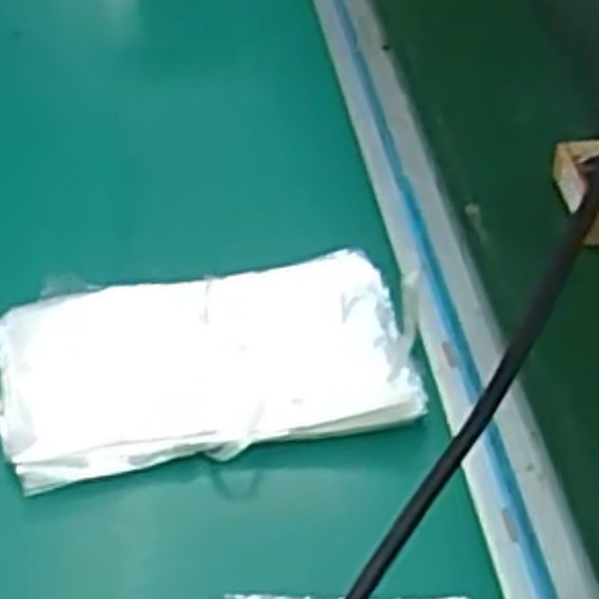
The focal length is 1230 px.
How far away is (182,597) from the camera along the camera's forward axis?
577 millimetres

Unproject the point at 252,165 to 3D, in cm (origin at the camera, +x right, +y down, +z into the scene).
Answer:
(-3.6, -10.1, 93.5)

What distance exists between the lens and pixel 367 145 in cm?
93.3

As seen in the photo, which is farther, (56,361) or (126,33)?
(126,33)

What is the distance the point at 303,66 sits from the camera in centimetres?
98.4

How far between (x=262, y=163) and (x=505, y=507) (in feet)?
1.303

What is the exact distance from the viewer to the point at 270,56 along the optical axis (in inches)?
39.29

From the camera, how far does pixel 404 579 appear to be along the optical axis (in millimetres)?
586

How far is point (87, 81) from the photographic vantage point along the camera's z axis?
3.146 feet

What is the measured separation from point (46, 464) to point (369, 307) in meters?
0.207

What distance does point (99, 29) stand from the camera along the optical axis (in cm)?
99.2

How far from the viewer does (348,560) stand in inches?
23.66

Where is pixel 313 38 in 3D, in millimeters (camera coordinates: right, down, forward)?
(11, -211, 1014)

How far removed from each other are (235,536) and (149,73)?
0.468 metres

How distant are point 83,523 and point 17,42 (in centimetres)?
49.2

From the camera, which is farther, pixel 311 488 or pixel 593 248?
pixel 593 248

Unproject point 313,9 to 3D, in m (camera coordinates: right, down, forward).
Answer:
(0.011, -0.239, 1.034)

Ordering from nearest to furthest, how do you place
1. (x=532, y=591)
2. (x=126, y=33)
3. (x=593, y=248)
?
(x=532, y=591)
(x=593, y=248)
(x=126, y=33)

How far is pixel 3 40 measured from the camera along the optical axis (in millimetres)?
963

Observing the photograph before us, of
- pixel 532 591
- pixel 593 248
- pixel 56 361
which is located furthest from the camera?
pixel 593 248

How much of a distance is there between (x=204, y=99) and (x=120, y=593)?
0.488 metres

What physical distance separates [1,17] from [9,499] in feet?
1.625

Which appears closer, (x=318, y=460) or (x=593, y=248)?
(x=318, y=460)
